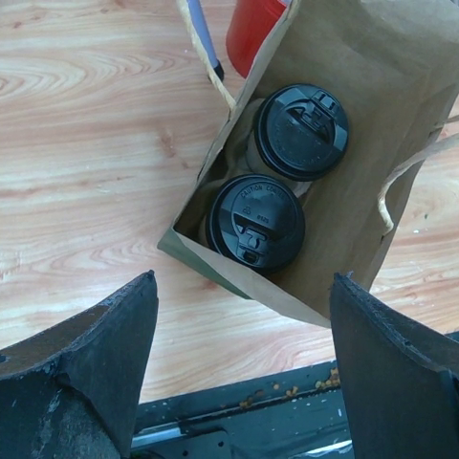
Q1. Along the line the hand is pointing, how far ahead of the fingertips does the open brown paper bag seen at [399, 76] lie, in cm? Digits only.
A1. 22.1

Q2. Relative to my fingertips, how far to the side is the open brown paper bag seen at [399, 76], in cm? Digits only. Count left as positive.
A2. -12.0

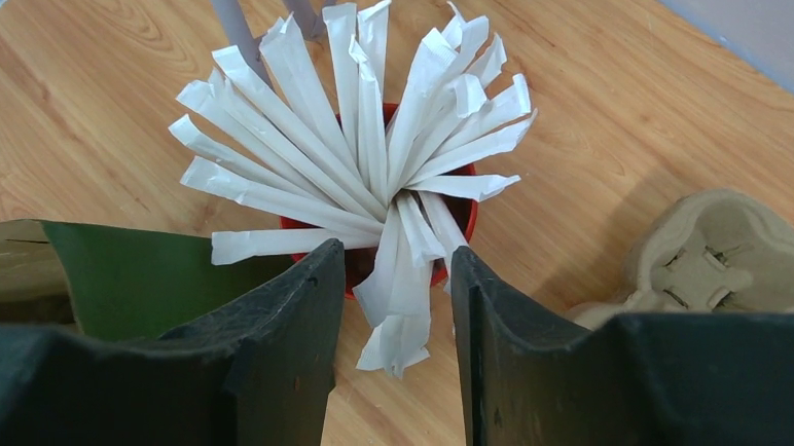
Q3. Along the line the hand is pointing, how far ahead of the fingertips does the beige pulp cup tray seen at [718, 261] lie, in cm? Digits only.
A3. 8.9

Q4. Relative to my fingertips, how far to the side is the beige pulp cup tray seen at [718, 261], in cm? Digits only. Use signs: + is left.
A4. -23.0

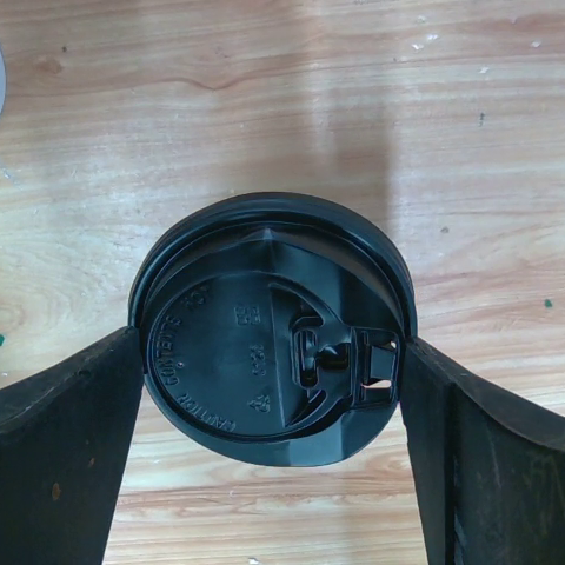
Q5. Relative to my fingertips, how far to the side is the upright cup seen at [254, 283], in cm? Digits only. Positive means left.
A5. 0.3

